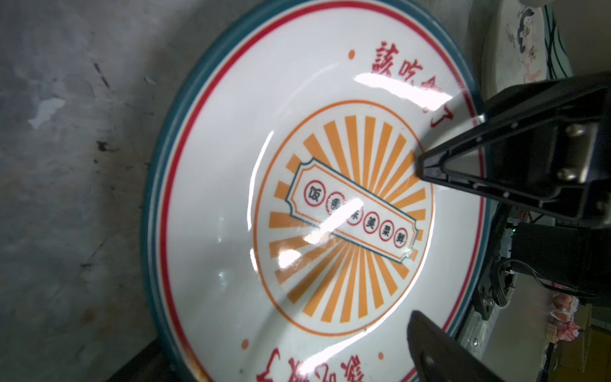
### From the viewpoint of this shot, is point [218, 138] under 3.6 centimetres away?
no

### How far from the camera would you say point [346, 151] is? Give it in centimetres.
roughly 11.6 centimetres

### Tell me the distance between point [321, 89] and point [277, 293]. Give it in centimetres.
roughly 9.3 centimetres

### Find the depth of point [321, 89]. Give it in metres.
roughly 0.104 metres

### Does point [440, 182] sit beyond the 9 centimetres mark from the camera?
yes

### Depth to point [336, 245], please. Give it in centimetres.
roughly 11.8 centimetres

